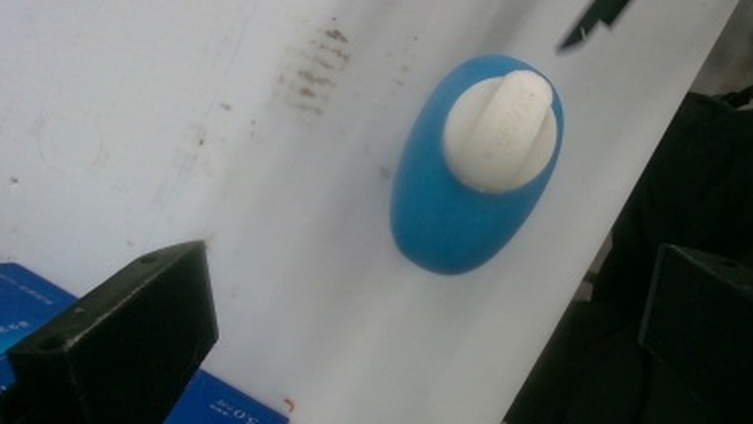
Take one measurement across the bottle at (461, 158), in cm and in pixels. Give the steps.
Physical size: about 4.8 cm
Edges: (410, 133), (536, 196)
Apparent size = sqrt((536 - 410)^2 + (196 - 133)^2) = 141 px
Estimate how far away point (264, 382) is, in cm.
32.9
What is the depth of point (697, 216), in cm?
42.2
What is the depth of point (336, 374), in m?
0.33
